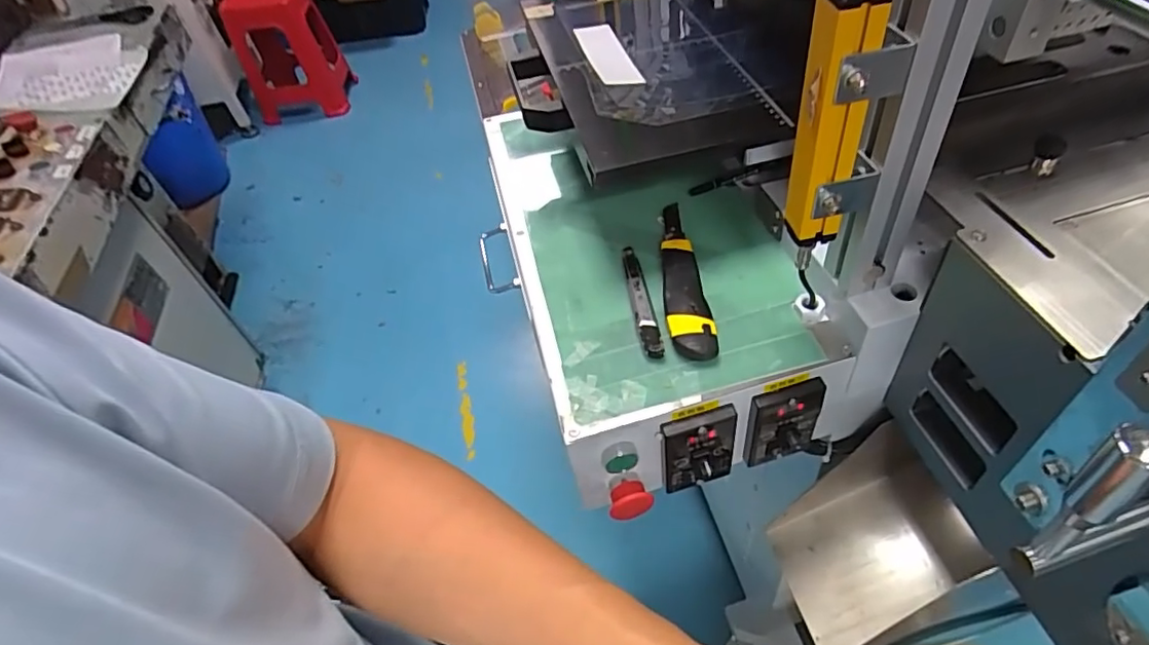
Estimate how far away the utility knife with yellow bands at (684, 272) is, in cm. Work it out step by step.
Opposite edges: (663, 207), (709, 361)
Actual size across the view: about 14.9 cm
Size in the image = sqrt((709 - 663)^2 + (361 - 207)^2) = 161 px
Focal length: about 600 px
Depth = focal length * actual size / size in the image = 600 * 14.9 / 161 = 55.5 cm
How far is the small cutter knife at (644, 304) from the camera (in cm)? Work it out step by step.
Opposite edges: (626, 246), (656, 360)
Actual size across the view: about 10.6 cm
Size in the image = sqrt((656 - 626)^2 + (360 - 246)^2) = 118 px
Depth = focal length * actual size / size in the image = 600 * 10.6 / 118 = 53.9 cm
